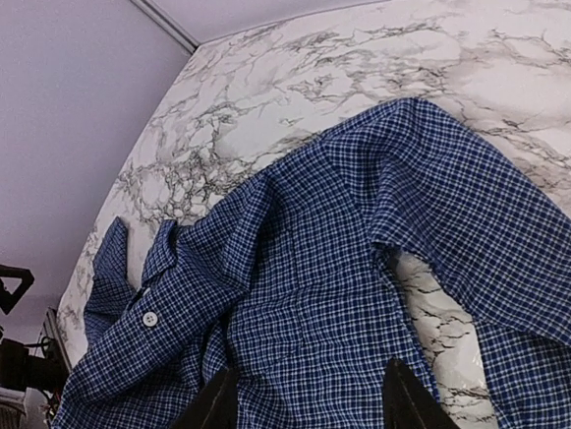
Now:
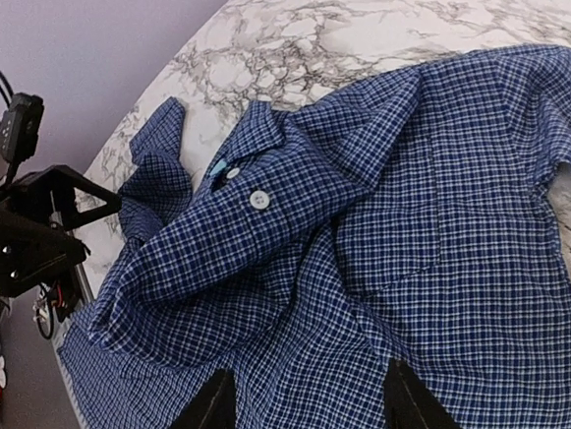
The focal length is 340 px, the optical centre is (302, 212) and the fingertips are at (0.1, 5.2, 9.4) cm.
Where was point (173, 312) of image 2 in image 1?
[109, 407]
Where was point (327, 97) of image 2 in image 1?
[212, 210]
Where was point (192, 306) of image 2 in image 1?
[123, 402]
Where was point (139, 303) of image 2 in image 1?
[81, 404]
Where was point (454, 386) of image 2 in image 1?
out of view
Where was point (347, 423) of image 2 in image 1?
out of view
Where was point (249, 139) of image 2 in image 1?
[152, 262]
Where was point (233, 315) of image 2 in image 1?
[154, 405]
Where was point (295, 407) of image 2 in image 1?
out of view
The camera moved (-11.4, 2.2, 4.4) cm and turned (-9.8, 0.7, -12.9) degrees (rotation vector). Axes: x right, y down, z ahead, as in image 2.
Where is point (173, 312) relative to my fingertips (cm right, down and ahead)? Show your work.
Same point in image 1: (109, 407)
Lens distortion: too large to triangulate
Depth by eye ≈ 20.2 cm
Right of the camera ≈ -8.3 cm
Down from the camera ≈ 6.4 cm
Offset = (right, down, depth) - fingertips = (-8.3, 6.4, 20.2) - (0.1, 5.2, 9.4) = (-8.4, 1.2, 10.8) cm
Between the fingers? no
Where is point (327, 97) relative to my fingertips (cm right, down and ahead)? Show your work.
Same point in image 1: (212, 210)
Lens distortion: small
With the camera's turn undone = (212, 210) rotated by (9.8, -0.7, 12.9) degrees = (215, 130)
Disparity in x = 215 - 327 = -112 px
Pixels from centre = 215 - 302 = -87 px
Depth = (focal length × move right - pixels from centre × move ahead) / disparity = (340 × (-11.4) - (-87) × 4.4) / (-112) = (-3876 - (-382.8)) / (-112) = -3493.2 / (-112) = 31.2 cm
Right of the camera ≈ 2.4 cm
Down from the camera ≈ -10.9 cm
Offset = (right, down, depth) - fingertips = (2.4, -10.9, 31.2) - (0.1, 5.2, 9.4) = (2.3, -16.1, 21.8) cm
Between the fingers? no
